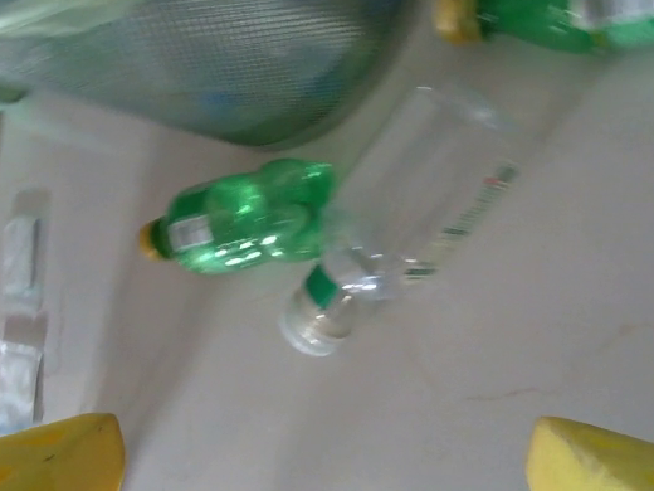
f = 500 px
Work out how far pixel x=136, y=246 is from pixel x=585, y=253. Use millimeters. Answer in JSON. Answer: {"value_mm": 354}
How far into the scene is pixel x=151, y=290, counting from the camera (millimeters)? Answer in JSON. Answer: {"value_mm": 418}
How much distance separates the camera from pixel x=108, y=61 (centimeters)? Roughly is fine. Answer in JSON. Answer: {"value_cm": 21}
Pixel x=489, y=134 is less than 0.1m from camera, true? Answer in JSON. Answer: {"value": false}
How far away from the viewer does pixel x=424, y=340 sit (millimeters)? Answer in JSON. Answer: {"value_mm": 276}
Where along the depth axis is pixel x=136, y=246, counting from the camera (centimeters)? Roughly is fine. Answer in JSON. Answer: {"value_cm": 43}
